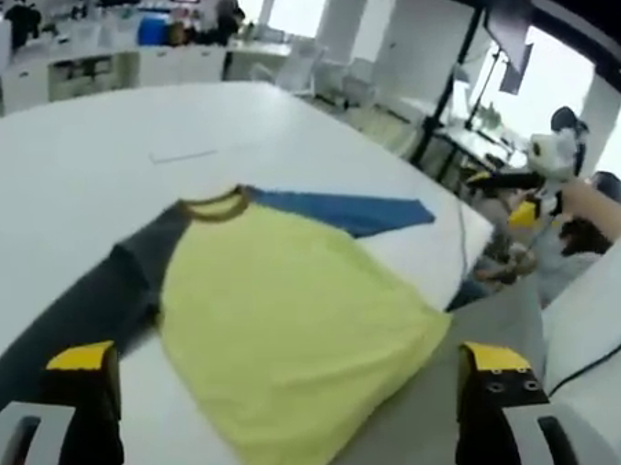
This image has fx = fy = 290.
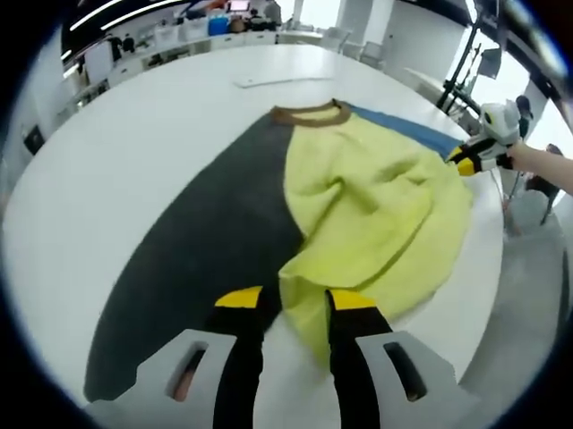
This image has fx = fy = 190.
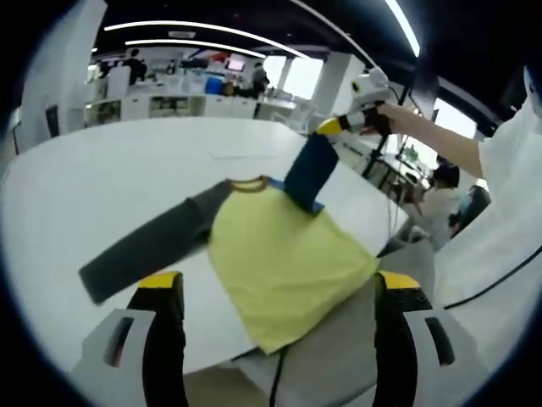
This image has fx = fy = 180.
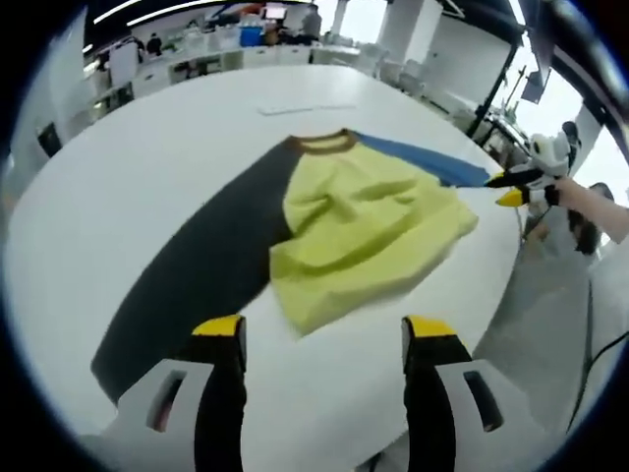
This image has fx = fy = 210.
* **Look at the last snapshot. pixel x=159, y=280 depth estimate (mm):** 168
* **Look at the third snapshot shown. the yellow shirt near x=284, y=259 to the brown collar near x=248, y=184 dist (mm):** 263
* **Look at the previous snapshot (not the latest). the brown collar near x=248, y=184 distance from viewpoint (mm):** 532
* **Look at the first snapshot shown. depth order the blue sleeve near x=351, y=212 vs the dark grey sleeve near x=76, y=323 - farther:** blue sleeve
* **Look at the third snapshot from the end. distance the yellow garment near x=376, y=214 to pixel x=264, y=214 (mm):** 104
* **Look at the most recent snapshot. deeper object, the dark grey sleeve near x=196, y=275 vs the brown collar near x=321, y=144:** brown collar
